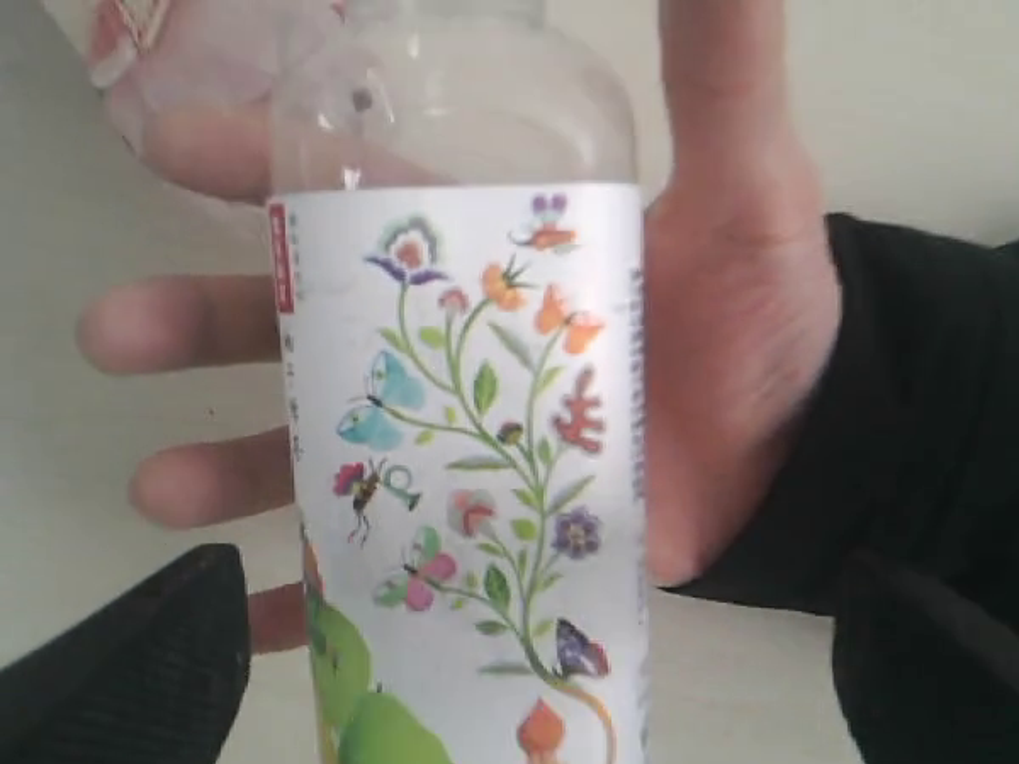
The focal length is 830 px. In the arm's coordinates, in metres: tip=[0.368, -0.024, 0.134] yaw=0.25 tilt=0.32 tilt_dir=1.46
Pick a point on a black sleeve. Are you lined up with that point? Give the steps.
Black sleeve: pixel (951, 426)
Where the gripper would land: (551, 610)
Offset right in the picture ~ 0.081 m
Offset up in the picture ~ 0.024 m
Picture right, in the arm's axes = (cos(yaw), sin(yaw)) = (cos(0.25), sin(0.25)) = (0.969, 0.247)
Picture up, in the arm's axes = (-sin(yaw), cos(yaw)) = (-0.247, 0.969)
Move = offset right * picture right + offset up * picture up = 0.081 * (0.969, 0.247) + 0.024 * (-0.247, 0.969) = (0.073, 0.043) m
New position = tip + move = (0.368, -0.024) + (0.073, 0.043) = (0.441, 0.019) m
Distance to move = sqrt(0.073**2 + 0.043**2) = 0.085 m
Lined up (within 0.02 m)? 0.085 >= 0.02, so no
